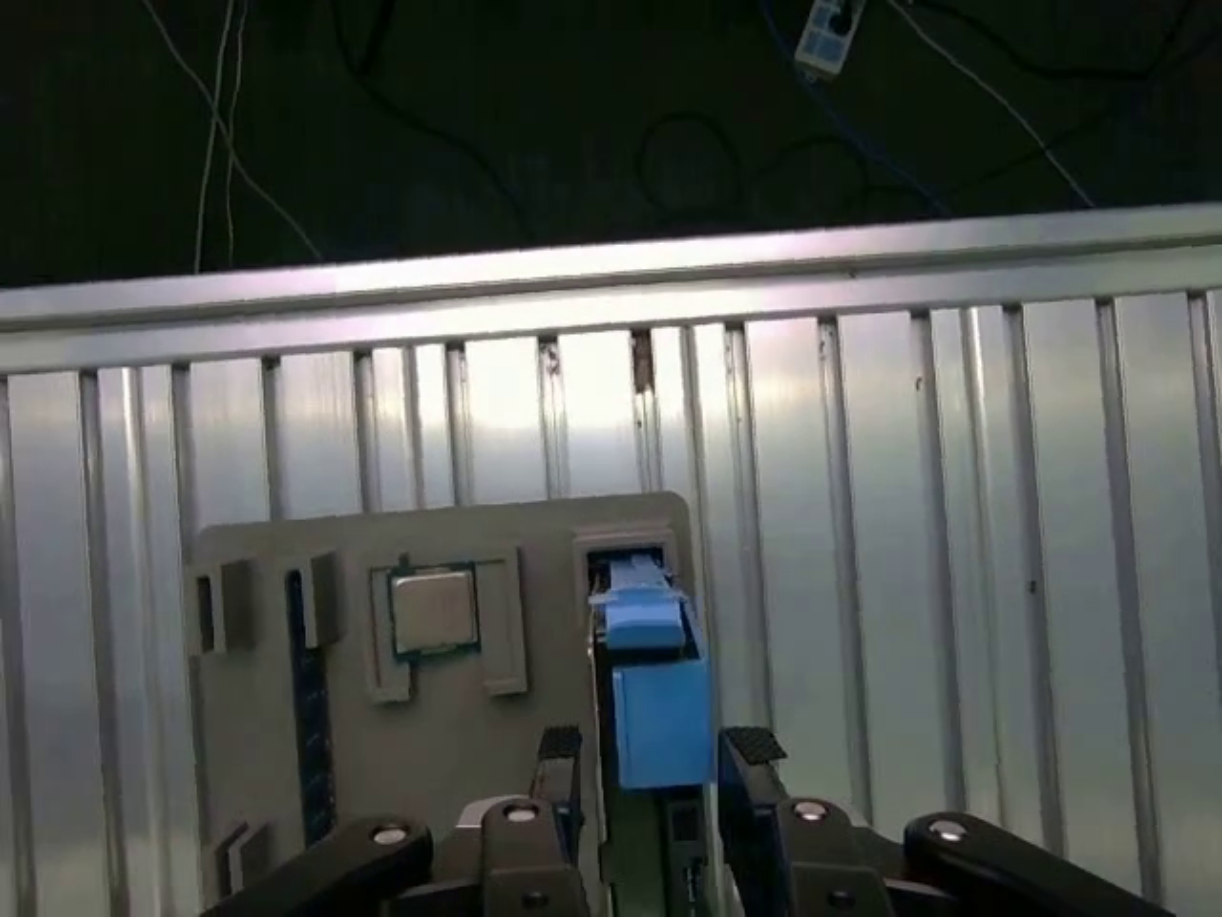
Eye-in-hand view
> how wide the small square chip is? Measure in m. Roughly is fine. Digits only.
0.03
